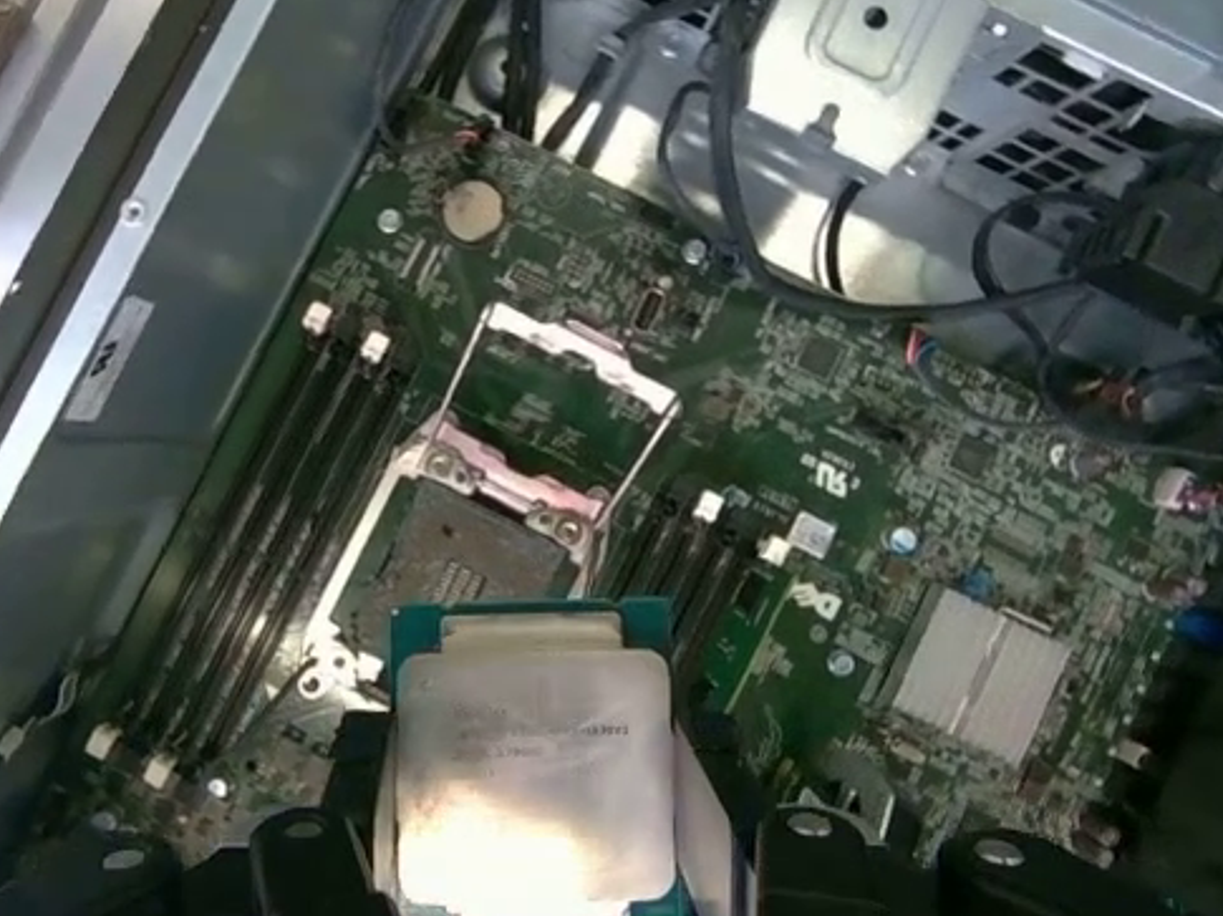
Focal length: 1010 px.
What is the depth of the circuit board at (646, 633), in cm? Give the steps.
Real size ≈ 30.5 cm
Edge pixels: (226, 429), (1097, 853)
Apparent size = sqrt((1097 - 226)^2 + (853 - 429)^2) = 969 px
Depth = focal length * real size / apparent size = 1010 * 30.5 / 969 = 31.8 cm
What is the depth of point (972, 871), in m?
0.10
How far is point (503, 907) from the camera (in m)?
0.15
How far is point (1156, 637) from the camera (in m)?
0.32
